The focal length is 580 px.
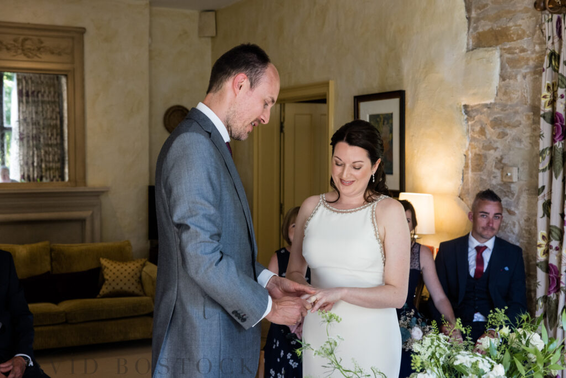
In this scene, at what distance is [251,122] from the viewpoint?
2.10m

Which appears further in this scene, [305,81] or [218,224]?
[305,81]

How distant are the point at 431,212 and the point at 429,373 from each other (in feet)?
10.2

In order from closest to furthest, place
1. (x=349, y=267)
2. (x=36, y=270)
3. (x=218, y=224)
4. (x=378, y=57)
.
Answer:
(x=218, y=224)
(x=349, y=267)
(x=378, y=57)
(x=36, y=270)

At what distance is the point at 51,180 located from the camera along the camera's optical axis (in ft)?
23.3

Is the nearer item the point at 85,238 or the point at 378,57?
the point at 378,57

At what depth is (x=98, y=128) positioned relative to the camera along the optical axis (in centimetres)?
721

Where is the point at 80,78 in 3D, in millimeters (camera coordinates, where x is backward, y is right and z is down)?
(-7109, -2467, -1346)

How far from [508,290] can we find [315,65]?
318cm

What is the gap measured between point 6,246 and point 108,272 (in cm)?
107

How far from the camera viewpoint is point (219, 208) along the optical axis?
1.97 meters

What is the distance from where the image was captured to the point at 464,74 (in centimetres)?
426

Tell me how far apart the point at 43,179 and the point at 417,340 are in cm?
528

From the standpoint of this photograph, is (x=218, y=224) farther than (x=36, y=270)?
No

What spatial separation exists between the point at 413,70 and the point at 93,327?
3.85 metres

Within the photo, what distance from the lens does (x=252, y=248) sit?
2131 millimetres

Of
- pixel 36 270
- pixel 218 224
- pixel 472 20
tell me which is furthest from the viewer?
pixel 36 270

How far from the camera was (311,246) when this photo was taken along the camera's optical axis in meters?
2.65

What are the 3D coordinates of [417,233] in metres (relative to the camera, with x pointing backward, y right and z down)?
(-4.30, 0.99, 0.33)

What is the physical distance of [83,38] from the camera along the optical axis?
7121 mm

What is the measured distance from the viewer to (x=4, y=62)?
6746 mm

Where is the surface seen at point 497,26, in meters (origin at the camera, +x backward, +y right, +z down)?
(-4.00, 1.47, -1.11)

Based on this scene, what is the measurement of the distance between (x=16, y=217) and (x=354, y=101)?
13.4 feet
